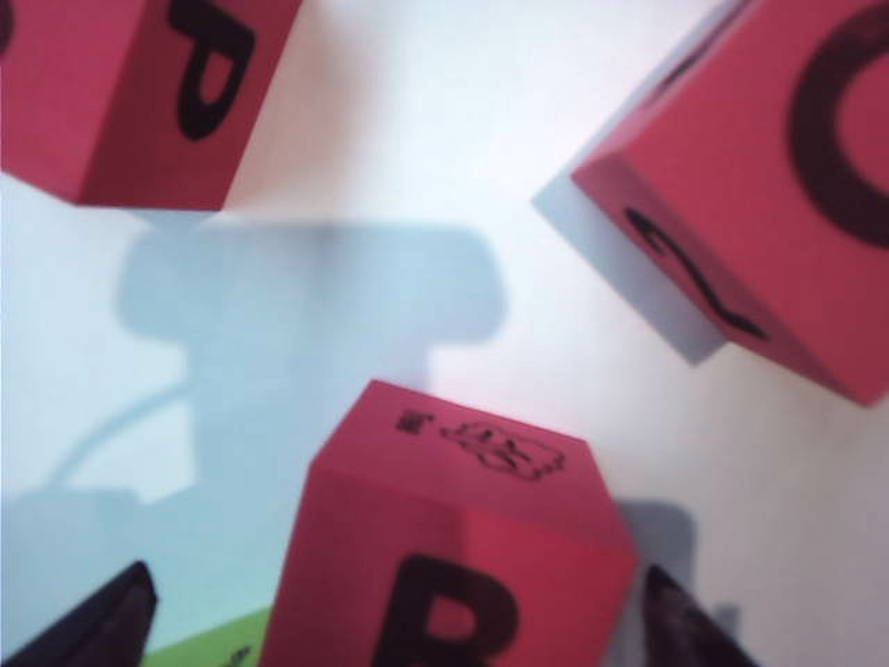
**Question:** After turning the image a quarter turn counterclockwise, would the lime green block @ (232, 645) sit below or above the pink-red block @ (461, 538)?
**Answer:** below

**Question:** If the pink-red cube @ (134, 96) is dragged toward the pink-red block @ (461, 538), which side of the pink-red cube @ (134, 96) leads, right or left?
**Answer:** right

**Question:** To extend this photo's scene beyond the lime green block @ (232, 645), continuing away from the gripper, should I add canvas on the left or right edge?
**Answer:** left

